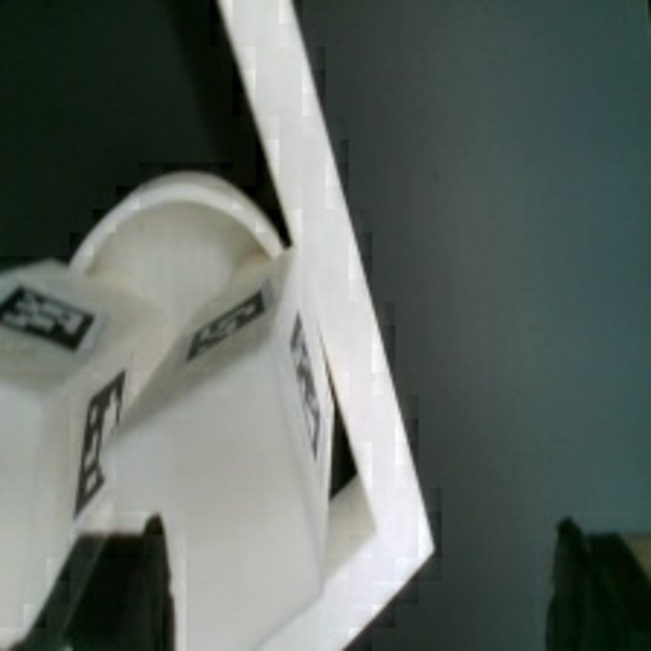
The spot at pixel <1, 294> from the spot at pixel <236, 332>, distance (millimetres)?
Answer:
About 61 mm
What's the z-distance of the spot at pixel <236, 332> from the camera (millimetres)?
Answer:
About 110 mm
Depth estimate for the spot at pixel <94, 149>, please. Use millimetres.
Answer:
About 172 mm
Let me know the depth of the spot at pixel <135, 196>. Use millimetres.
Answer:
About 154 mm
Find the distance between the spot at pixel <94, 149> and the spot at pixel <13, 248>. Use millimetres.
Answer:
About 36 mm
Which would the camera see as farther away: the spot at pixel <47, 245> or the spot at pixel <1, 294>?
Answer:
The spot at pixel <47, 245>
